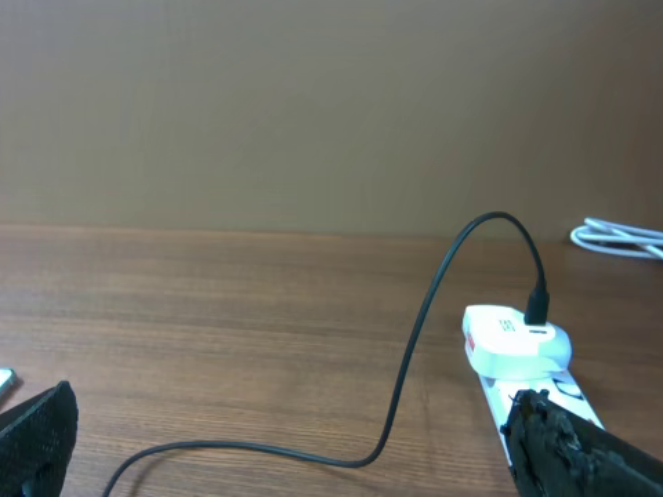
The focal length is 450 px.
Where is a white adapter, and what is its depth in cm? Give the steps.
Position in the image: (515, 351)
Edge pixels: (517, 311), (517, 378)
Apparent size = 378 - 311 = 67 px
Actual size ~ 5.2 cm
Depth = focal length * actual size / apparent size = 450 * 5.2 / 67 = 34.9 cm
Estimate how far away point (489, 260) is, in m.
0.562
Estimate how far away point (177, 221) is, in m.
0.659
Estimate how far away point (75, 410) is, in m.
0.094
